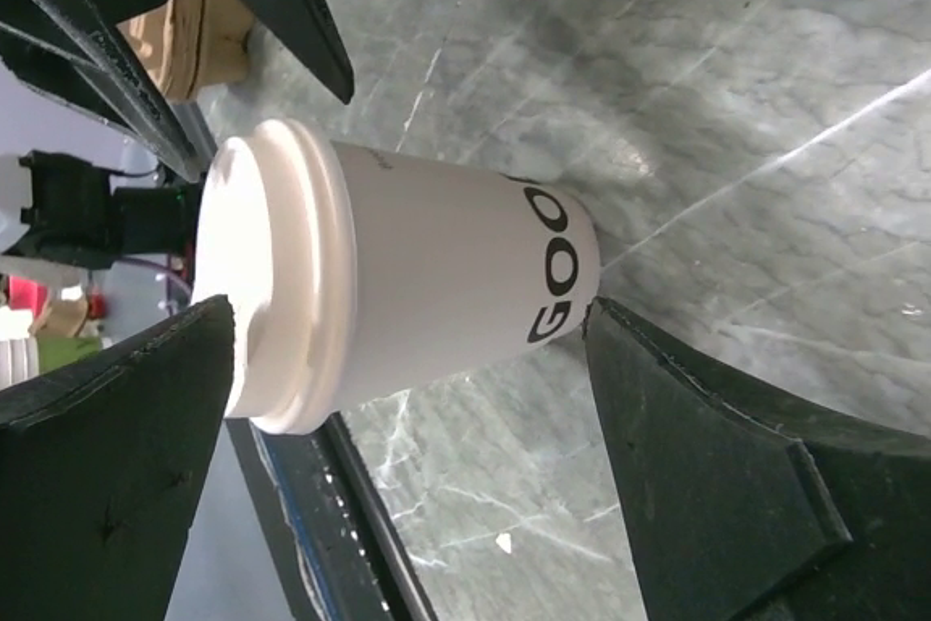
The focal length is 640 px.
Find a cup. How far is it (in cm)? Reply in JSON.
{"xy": [377, 274], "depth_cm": 15.8}
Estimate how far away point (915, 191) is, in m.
0.152
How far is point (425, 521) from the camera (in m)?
0.311
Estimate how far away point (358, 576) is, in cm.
36.1
